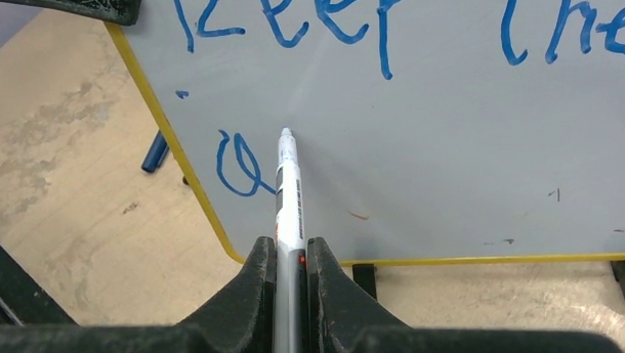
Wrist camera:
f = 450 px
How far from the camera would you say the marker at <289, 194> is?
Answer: Somewhere near 165 millimeters.
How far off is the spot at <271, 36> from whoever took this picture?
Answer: I'd say 180 millimeters.
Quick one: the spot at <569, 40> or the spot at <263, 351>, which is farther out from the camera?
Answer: Probably the spot at <569, 40>.
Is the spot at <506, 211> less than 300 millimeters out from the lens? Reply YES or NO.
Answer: YES
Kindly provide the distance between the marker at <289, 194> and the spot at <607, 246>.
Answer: Around 174 millimeters, point to point.
